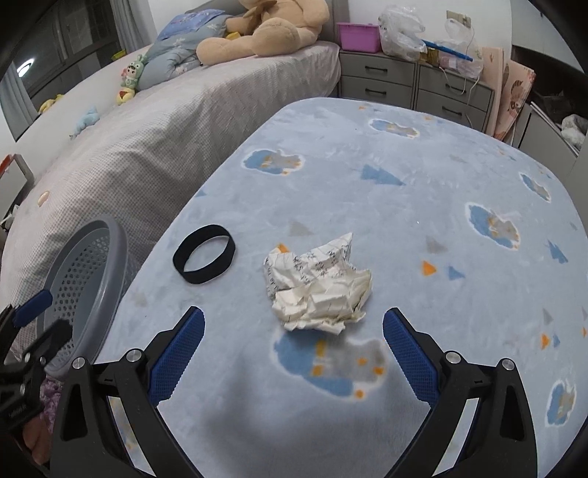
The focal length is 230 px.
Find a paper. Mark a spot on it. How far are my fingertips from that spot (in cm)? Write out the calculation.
Where the fingertips would meet: at (296, 308), depth ≈ 12.9 cm
Paper: at (315, 289), depth ≈ 13.6 cm
Forward = object depth − fingertip depth = 13.6 − 12.9 = 0.7 cm
Right of the fingertips ≈ 1.2 cm
Down from the fingertips ≈ -1.0 cm
Straight-line distance = √(forward² + right² + down²) = √(0.7² + 1.2² + (-1.0)²) = 1.7 cm
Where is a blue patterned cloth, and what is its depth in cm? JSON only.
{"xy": [470, 238], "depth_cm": 18.1}
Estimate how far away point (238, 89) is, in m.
0.521
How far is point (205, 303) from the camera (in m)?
0.180
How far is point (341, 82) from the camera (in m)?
1.083
